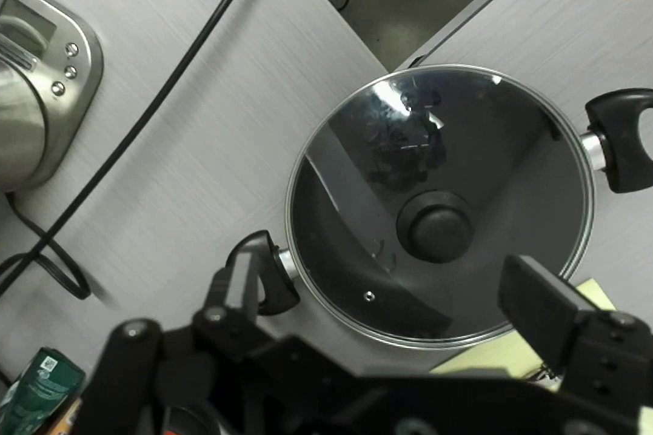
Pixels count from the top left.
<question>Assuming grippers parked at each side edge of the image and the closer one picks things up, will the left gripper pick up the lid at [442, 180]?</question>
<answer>No.</answer>
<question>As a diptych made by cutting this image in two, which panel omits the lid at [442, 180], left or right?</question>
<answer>Left.</answer>
